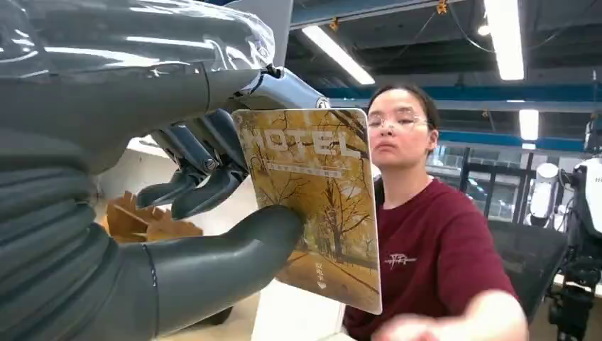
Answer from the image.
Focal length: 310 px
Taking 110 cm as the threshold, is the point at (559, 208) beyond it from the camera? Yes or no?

Yes

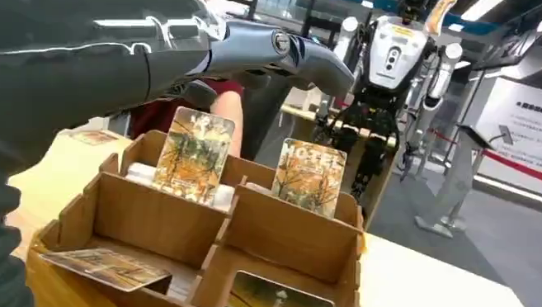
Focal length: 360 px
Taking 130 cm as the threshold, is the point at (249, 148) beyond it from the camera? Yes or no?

No

